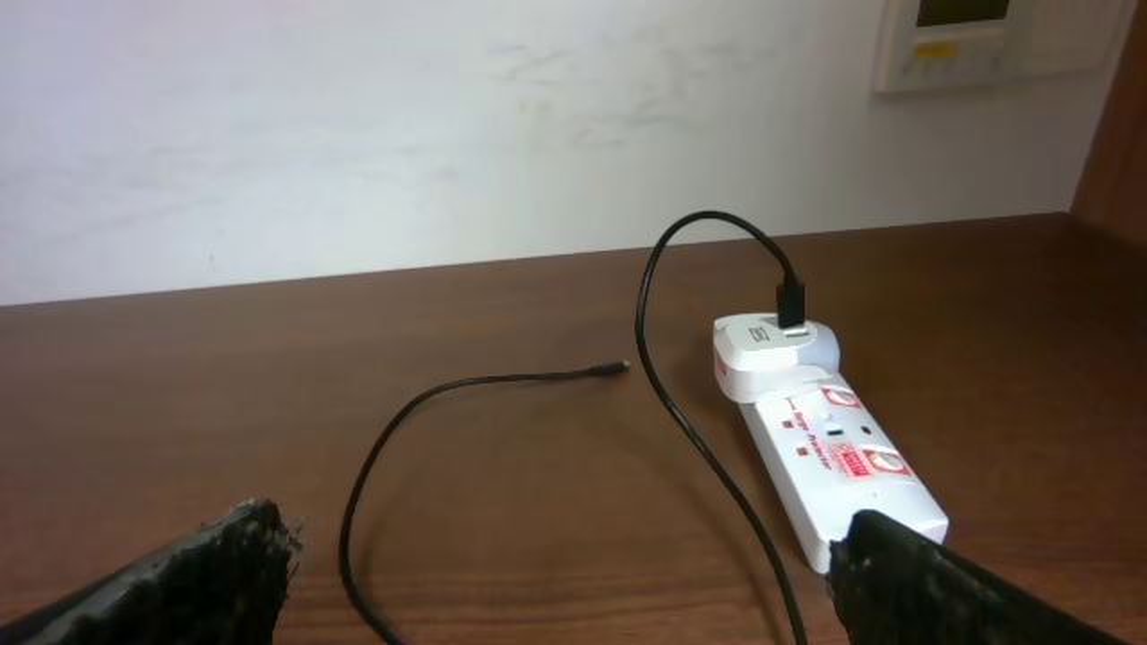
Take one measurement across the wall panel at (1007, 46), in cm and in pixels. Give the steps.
Physical size ≈ 22.9 cm
Edges: (877, 46), (1110, 46)
Apparent size = 1110 - 877 = 233 px
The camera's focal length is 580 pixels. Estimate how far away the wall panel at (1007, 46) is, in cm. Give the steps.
Depth = focal length * physical size / apparent size = 580 * 22.9 / 233 = 57.0 cm
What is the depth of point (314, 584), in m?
0.293
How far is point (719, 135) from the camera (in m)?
0.578
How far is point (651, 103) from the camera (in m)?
0.561
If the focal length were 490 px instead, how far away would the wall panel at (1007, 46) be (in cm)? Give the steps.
Depth = focal length * physical size / apparent size = 490 * 22.9 / 233 = 48.2 cm
